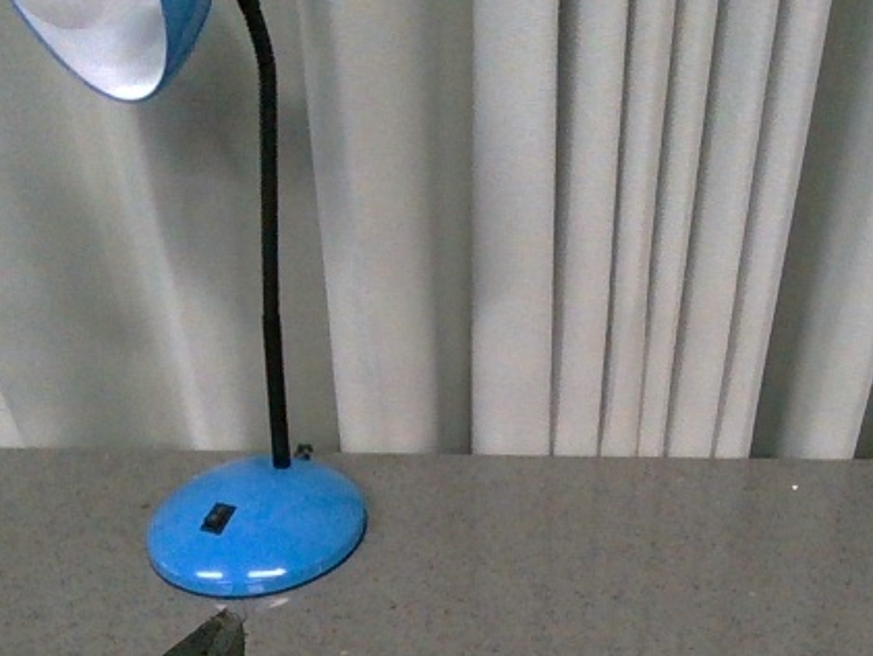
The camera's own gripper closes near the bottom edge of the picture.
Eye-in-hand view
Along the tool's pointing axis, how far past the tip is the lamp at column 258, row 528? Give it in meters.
0.339 meters.
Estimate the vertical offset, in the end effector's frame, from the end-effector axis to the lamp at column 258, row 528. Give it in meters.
Down 0.225 meters.
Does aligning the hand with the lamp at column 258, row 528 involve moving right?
No.
